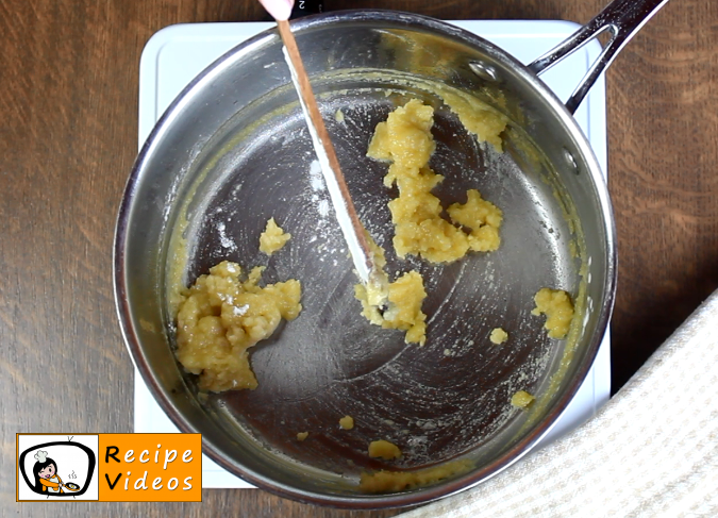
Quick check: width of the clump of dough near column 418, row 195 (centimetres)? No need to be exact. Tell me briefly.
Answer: 4 centimeters, roughly.
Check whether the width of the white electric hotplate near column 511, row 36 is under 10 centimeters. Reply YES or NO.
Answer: NO.
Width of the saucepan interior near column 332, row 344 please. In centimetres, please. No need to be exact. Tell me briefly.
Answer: It measures about 25 centimeters.
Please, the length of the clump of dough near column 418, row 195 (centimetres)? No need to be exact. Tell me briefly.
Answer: It's about 8 centimeters long.
